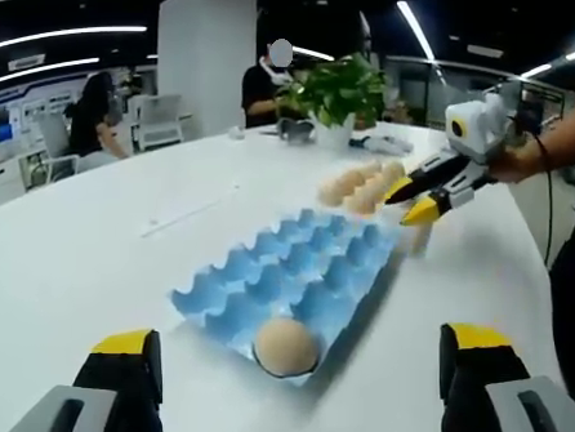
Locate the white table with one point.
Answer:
[56,263]

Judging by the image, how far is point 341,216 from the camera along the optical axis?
0.363 metres

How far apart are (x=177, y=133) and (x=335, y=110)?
7.765ft

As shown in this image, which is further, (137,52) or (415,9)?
(137,52)

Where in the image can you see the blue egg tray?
(285, 276)

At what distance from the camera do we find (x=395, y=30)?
4076 millimetres

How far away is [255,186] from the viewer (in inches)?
22.53

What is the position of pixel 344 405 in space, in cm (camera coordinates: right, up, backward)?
(4.0, -13.7, -15.9)

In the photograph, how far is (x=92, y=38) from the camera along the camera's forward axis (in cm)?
353.2

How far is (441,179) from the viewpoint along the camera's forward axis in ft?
1.096

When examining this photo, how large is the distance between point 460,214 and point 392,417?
411 millimetres

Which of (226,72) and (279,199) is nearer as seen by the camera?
(279,199)

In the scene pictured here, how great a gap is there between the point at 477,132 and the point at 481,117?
1.9 centimetres

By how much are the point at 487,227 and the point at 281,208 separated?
0.372m

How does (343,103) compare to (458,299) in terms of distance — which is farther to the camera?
(343,103)

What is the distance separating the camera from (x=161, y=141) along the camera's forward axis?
2.558 meters

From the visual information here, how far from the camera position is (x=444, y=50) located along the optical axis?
13.622 ft

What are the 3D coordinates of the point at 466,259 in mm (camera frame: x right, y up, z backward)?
(240, -62, -309)

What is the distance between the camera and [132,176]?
2.175ft
